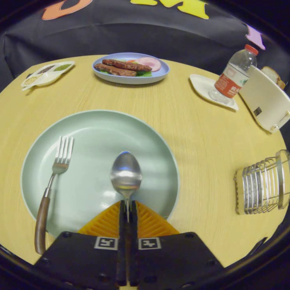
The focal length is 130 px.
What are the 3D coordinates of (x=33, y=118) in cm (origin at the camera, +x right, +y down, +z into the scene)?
(-21.5, -6.1, 17.8)

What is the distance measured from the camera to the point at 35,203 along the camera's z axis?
101mm

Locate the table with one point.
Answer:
(191,120)

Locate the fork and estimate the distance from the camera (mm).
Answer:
[62,160], 148 mm

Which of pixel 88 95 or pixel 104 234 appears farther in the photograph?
pixel 88 95

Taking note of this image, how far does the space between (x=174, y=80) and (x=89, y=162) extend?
31.0 centimetres

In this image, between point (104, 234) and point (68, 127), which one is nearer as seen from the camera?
point (104, 234)

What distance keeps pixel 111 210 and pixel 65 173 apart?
84 millimetres

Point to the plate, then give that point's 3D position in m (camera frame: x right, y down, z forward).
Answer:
(78, 132), at (-0.097, -0.021, 0.174)

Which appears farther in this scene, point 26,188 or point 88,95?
point 88,95

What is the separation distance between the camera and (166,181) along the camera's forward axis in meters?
0.157

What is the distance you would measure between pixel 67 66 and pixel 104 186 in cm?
41.3

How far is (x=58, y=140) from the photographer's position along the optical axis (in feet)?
0.519

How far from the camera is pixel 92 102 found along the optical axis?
0.219m

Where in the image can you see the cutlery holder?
(266, 183)

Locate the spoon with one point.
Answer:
(126, 174)

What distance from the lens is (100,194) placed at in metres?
0.139

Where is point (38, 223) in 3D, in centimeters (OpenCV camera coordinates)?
(-11.0, 9.8, 7.4)

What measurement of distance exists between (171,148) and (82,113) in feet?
0.476

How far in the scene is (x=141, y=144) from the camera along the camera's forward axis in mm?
181

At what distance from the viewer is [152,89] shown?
0.266m

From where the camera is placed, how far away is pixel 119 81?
0.240 metres
